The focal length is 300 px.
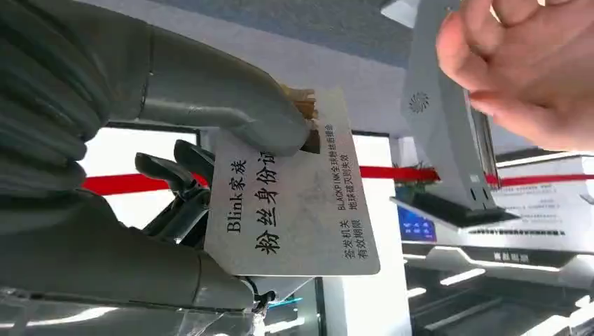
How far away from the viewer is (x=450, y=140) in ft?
3.88

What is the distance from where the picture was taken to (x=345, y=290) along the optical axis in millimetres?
3325

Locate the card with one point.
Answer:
[293,188]

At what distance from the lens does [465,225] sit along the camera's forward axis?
1024 millimetres
